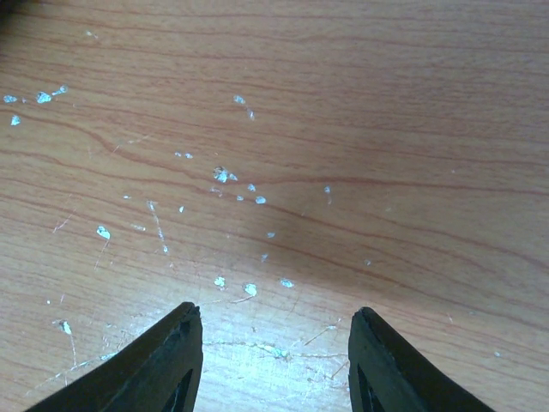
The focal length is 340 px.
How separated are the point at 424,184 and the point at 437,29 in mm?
49

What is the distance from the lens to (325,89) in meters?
0.114

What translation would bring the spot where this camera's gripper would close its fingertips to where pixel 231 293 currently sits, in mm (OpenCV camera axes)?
(-18, 1, 31)

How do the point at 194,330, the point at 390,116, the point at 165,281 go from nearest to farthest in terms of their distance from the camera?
the point at 194,330 → the point at 390,116 → the point at 165,281

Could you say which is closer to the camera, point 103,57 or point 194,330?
point 194,330

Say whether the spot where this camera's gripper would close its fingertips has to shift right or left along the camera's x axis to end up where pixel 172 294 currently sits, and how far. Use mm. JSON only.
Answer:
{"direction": "left", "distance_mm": 41}

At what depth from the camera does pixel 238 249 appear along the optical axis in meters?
0.125

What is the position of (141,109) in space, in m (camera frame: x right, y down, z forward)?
(-0.050, -0.036, 0.126)

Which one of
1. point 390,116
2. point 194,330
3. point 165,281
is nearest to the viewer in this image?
point 194,330

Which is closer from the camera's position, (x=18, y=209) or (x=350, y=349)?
(x=350, y=349)

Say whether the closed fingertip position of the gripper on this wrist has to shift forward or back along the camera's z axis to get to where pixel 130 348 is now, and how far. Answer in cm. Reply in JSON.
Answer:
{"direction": "back", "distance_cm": 3.2}

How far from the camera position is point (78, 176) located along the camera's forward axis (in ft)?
0.440

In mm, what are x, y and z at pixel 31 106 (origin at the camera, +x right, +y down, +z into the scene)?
(-99, -40, 135)

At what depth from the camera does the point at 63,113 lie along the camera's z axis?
13.3 centimetres

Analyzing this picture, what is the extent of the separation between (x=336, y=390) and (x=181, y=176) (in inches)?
3.86

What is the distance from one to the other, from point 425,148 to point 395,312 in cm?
5.7

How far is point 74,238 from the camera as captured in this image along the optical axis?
137 mm

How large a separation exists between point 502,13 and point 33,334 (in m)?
0.215

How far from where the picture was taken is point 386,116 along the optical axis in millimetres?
111

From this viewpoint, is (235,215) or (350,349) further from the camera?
(235,215)

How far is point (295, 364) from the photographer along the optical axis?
125mm

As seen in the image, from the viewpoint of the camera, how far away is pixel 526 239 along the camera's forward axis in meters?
0.107

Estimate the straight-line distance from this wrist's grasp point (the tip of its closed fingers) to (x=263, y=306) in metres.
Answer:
0.031

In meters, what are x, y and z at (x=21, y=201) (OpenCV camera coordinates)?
(-0.107, -0.001, 0.140)

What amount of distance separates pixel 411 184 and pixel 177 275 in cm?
9.2

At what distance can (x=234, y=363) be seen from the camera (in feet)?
0.425

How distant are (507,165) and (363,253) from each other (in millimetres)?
54
